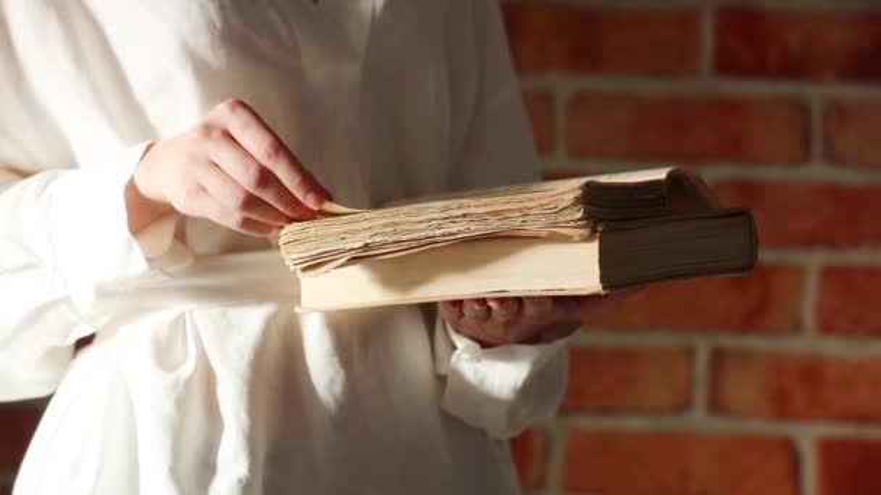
How far is the surface at (538,350) to the surface at (223,158)?
0.9 ft.

How far away from the viewer does the red brick near (686,128) sit?
5.3 ft.

what depth is the surface at (223,158) at
3.3 ft.

Quick one: the surface at (748,352) nearer the lens than the surface at (538,350)? True or false?
False.

